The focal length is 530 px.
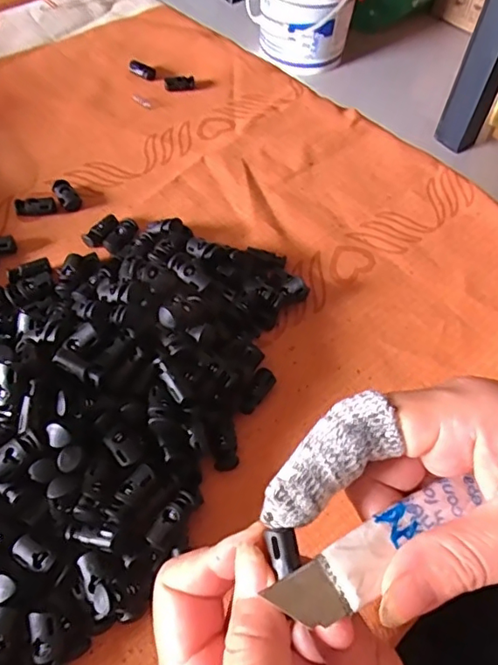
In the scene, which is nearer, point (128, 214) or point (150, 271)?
point (150, 271)

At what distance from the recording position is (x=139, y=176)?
1.356 ft

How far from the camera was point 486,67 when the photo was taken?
3.766 feet

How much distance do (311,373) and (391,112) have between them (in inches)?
61.05

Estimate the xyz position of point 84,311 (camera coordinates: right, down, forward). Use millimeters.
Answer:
(-93, -12, 301)

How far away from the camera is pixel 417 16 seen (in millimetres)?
1538

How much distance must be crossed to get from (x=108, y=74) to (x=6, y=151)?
0.428ft

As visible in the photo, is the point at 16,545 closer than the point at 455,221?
Yes

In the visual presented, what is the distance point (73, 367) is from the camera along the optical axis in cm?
26.0

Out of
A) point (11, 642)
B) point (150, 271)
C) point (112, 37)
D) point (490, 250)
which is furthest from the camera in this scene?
point (112, 37)

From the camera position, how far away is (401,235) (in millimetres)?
388

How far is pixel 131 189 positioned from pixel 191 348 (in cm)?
17.6

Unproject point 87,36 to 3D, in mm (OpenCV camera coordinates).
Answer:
(-158, -290, 523)

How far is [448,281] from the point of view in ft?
1.20

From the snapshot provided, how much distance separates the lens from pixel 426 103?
1.64 meters

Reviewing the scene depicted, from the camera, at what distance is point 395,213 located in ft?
1.31

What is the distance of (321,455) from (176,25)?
1.688ft

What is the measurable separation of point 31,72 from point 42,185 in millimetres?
153

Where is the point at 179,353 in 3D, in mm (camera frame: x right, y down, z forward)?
(-37, 11, 285)

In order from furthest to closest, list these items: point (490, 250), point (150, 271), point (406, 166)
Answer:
point (406, 166), point (490, 250), point (150, 271)

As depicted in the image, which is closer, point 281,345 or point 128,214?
point 281,345

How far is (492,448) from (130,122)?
39.5cm

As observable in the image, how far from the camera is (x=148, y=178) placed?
1.349 ft
